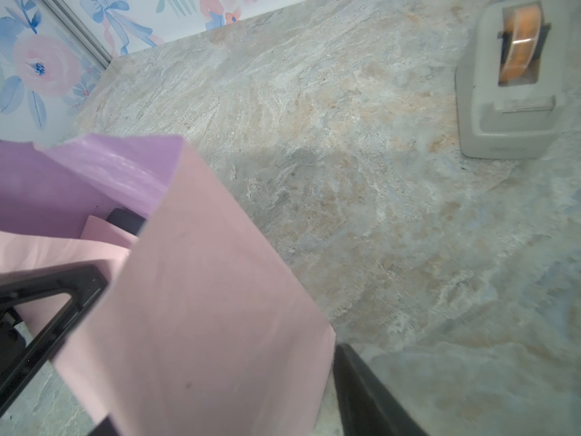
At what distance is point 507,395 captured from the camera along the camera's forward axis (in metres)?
0.17

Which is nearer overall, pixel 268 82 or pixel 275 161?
pixel 275 161

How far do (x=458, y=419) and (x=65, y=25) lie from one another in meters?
0.96

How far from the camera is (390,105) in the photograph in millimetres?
281

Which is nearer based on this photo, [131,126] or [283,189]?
[283,189]

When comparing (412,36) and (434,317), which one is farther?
(412,36)

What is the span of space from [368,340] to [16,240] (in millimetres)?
222

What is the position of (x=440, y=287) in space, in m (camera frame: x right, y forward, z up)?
(0.110, 0.198, -0.049)

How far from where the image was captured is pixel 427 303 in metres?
0.20

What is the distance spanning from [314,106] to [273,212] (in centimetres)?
14.3

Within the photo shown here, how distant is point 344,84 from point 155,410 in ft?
1.11

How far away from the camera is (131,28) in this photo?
55.1cm

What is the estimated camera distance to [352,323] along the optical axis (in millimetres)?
202

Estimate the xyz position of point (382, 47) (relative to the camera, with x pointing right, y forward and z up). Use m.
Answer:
(0.112, 0.321, 0.199)

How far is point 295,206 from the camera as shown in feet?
0.85

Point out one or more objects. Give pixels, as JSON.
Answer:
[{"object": "gift box", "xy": [125, 223]}]

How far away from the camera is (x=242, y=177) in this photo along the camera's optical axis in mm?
299

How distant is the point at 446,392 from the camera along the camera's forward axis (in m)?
0.17
